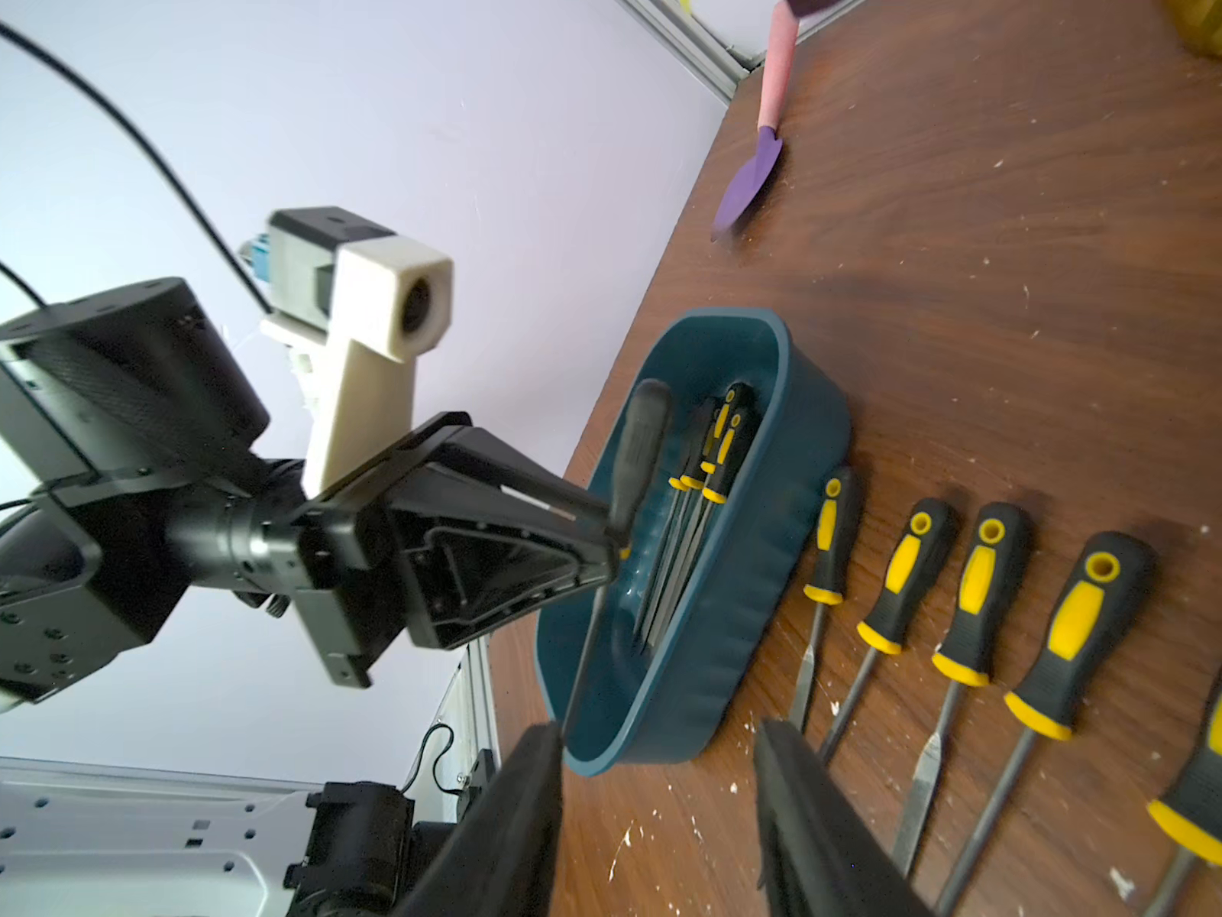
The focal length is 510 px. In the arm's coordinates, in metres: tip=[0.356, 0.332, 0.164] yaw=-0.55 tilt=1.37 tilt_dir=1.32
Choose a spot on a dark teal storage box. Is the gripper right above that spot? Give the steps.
Dark teal storage box: pixel (751, 634)
Going straight down, the gripper lands at: (1047, 845)
Error right in the picture ≈ -0.089 m
Error up in the picture ≈ 0.094 m
Picture right, in the arm's axes = (cos(yaw), sin(yaw)) = (cos(-0.55), sin(-0.55)) = (0.853, -0.523)
Picture up, in the arm's axes = (-sin(yaw), cos(yaw)) = (0.523, 0.853)
Move = error right * picture right + error up * picture up = -0.089 * (0.853, -0.523) + 0.094 * (0.523, 0.853) = (-0.027, 0.127) m
Target = tip + move = (0.356, 0.332) + (-0.027, 0.127) = (0.329, 0.459) m
Length of the move = sqrt((-0.027)^2 + 0.127^2) = 0.130 m
Lined up (within 0.02 m)? 0.130 >= 0.02, so no
